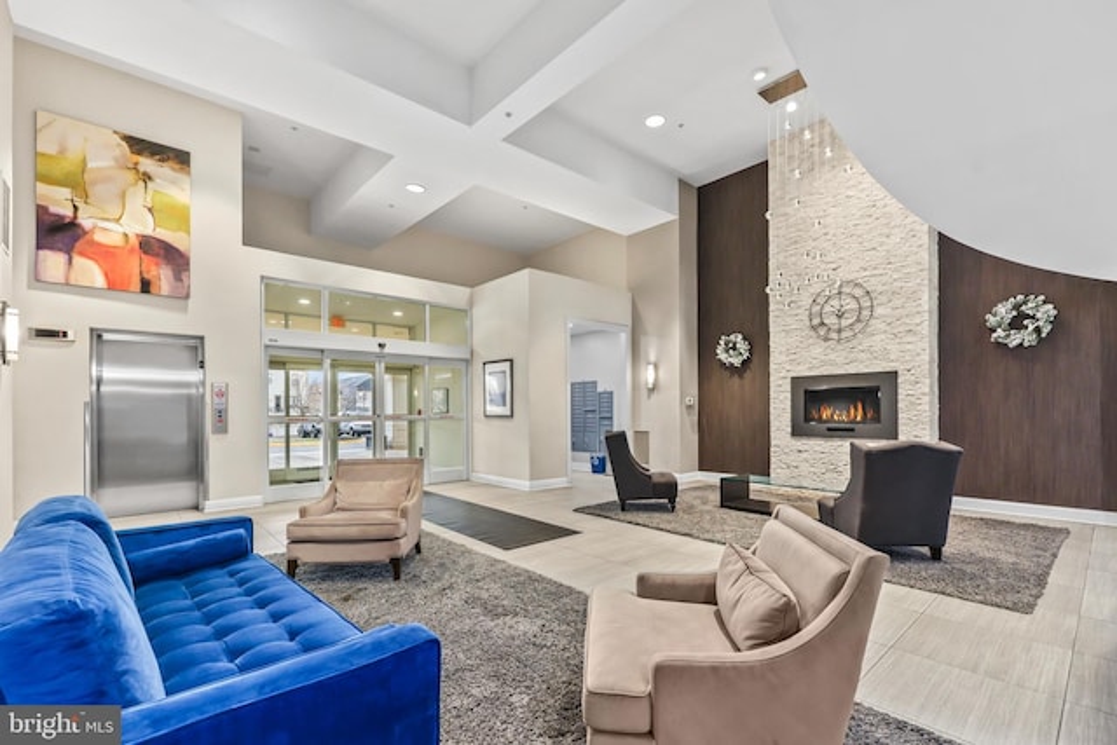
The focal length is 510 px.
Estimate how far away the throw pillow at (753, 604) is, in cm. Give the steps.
Endpoints: (737, 545), (738, 651)
True span ~ 36.5 cm
Span in the image = sqrt((738 - 737)**2 + (651 - 545)**2) = 106 px
Distance = focal length * true span / span in the image = 510 * 36.5 / 106 = 175.6 cm
